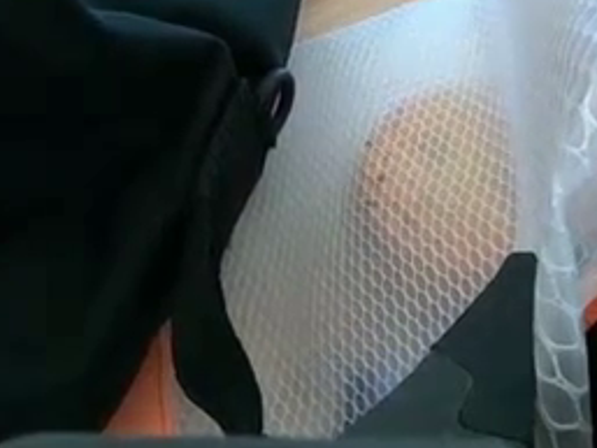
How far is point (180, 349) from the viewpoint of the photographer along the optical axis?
188 millimetres

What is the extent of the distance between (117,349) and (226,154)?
51 millimetres

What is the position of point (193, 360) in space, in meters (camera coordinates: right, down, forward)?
(-0.023, 0.031, 0.187)

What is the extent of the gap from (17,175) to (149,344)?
50 millimetres

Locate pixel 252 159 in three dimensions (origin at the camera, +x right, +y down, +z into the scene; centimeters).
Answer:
(-1.2, -1.8, 21.2)

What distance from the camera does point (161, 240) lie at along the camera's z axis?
0.610ft

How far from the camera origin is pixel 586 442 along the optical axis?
69 mm

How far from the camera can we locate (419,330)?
0.618ft

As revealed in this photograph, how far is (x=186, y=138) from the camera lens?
0.616 feet

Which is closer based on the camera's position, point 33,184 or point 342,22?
point 33,184

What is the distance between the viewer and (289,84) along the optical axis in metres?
0.223

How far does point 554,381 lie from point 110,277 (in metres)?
0.132

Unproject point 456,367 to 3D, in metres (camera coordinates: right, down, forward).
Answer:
(0.015, 0.014, 0.070)

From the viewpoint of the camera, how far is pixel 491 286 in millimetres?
91

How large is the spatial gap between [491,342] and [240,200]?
0.141 metres

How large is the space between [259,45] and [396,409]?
0.542ft

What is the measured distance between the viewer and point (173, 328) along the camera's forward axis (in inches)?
7.55

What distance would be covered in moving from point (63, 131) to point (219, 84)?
3.6 centimetres

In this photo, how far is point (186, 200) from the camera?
7.40 inches

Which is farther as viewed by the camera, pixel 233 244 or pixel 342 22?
pixel 342 22
